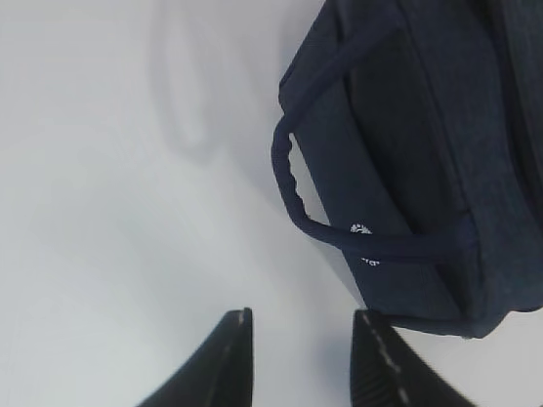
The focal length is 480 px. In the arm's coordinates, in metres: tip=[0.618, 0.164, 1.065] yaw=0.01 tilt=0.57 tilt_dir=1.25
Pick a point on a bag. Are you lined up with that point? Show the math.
Bag: pixel (447, 119)
Going straight down, the gripper lands at: (226, 313)
Gap right in the image ≈ 0.070 m
Gap up in the image ≈ 0.084 m
Image right, in the arm's axes = (cos(yaw), sin(yaw)) = (cos(0.01), sin(0.01)) = (1.000, 0.010)
Image up, in the arm's axes = (-sin(yaw), cos(yaw)) = (-0.010, 1.000)
Move = gap right × image right + gap up × image up = 0.070 × (1.000, 0.010) + 0.084 × (-0.010, 1.000) = (0.069, 0.085) m
Target = tip + move = (0.618, 0.164) + (0.069, 0.085) = (0.687, 0.249) m
Distance to move = √(0.069² + 0.085²) = 0.109 m
Lined up (within 0.02 m)? 0.109 ≥ 0.02, so no
